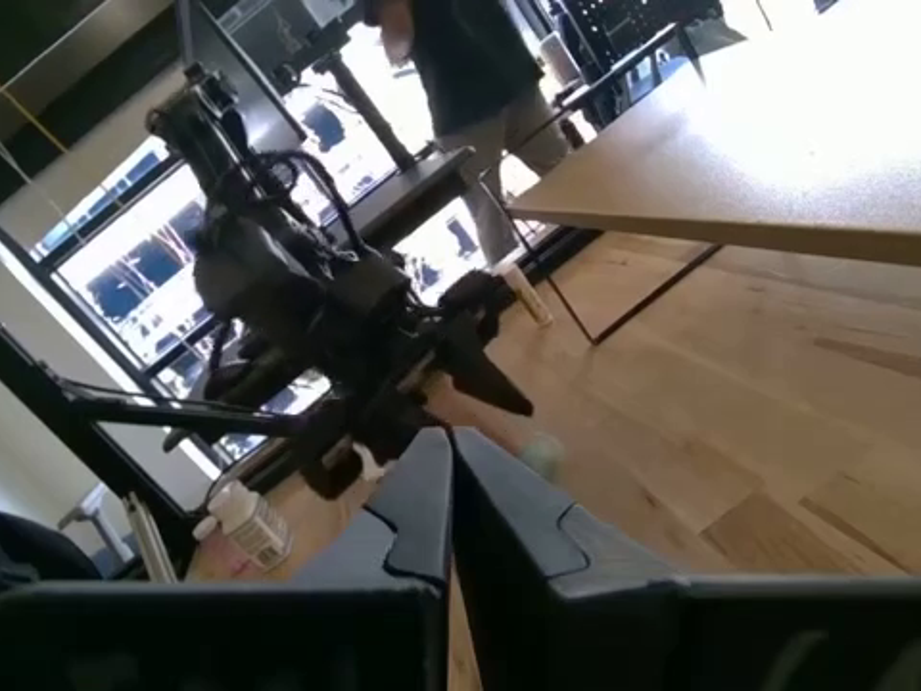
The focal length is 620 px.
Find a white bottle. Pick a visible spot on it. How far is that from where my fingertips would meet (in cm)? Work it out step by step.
Where the fingertips would meet: at (457, 452), depth ≈ 10.9 cm
White bottle: at (254, 526), depth ≈ 58.4 cm
Ahead = object depth - fingertip depth = 58.4 - 10.9 = 47.5 cm
Right of the fingertips ≈ -14.5 cm
Down from the fingertips ≈ 15.1 cm
Straight-line distance = √(ahead² + right² + down²) = √(47.5² + (-14.5)² + 15.1²) = 51.9 cm
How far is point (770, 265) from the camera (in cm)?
46.8
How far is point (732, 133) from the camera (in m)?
0.312
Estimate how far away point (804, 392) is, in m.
0.349
